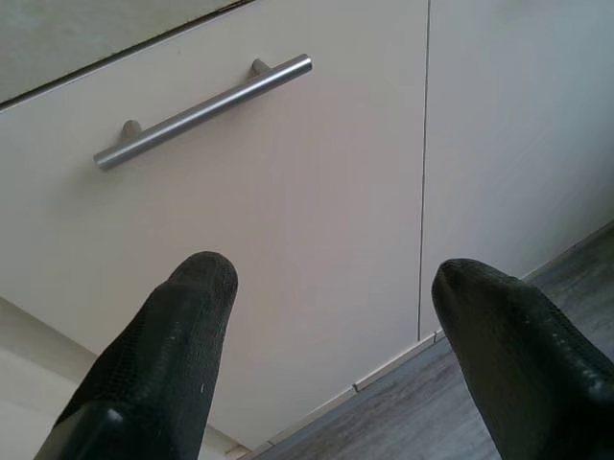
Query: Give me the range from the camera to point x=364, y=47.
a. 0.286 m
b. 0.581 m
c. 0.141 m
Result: a.
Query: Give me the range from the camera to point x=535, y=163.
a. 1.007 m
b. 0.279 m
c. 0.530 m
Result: c.
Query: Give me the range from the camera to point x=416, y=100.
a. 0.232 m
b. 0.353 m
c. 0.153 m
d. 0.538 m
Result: b.
